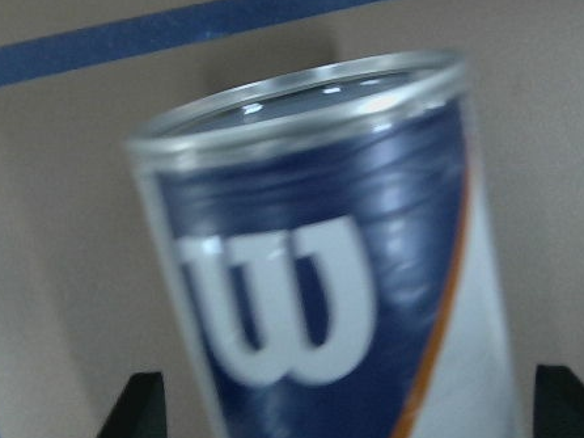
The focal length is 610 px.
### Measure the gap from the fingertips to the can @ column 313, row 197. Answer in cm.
6.2 cm

